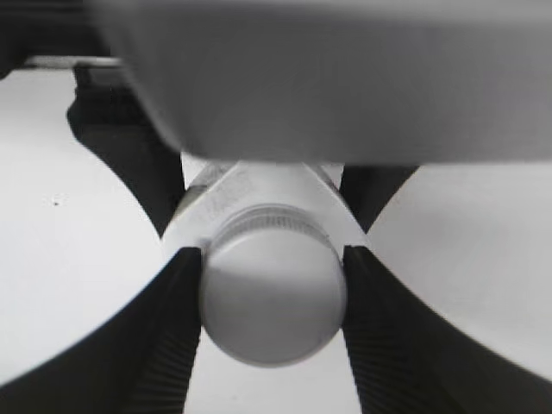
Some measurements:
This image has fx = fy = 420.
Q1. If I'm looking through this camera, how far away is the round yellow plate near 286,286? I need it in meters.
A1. Round yellow plate not found

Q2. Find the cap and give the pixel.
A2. 272,297

